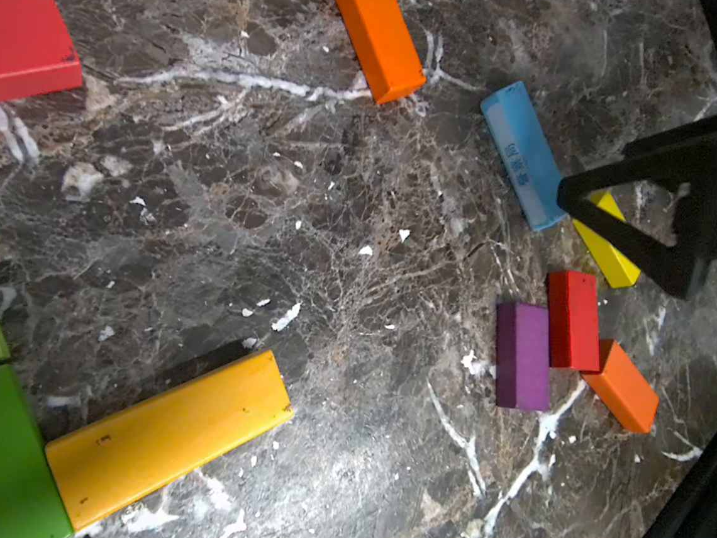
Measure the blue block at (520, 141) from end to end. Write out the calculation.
Physical size ≈ 8.6 cm
Edge pixels: (500, 90), (554, 224)
Size in the image = √((554 - 500)² + (224 - 90)²) = 144 px
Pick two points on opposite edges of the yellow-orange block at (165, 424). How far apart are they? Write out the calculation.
Physical size ≈ 3.0 cm
Edge pixels: (153, 397), (187, 472)
Size in the image = √((187 - 153)² + (472 - 397)²) = 82 px
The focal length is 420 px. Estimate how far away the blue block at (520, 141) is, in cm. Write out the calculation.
Depth = focal length × physical size / size in the image = 420 × 8.6 / 144 = 25.1 cm
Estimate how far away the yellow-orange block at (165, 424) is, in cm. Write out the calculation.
Depth = focal length × physical size / size in the image = 420 × 3.0 / 82 = 15.4 cm
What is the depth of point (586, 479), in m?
0.282
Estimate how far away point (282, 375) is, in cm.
20.0
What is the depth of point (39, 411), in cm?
15.8
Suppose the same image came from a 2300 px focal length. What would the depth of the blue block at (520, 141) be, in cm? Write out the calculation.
Depth = focal length × physical size / size in the image = 2300 × 8.6 / 144 = 137.4 cm
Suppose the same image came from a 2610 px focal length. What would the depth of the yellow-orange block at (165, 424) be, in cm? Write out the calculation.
Depth = focal length × physical size / size in the image = 2610 × 3.0 / 82 = 95.5 cm
